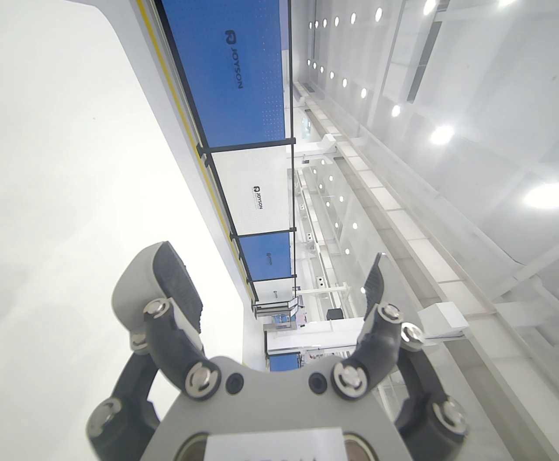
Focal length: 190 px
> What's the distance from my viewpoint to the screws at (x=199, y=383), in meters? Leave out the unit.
0.058
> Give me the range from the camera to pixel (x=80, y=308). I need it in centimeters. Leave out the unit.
18.7
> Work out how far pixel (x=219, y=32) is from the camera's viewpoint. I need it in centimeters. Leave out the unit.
130.6
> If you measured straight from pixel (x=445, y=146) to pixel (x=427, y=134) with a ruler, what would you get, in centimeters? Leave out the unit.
41.7
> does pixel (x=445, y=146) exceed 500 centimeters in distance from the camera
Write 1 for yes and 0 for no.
0
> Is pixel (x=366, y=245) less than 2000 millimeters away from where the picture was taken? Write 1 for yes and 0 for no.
0
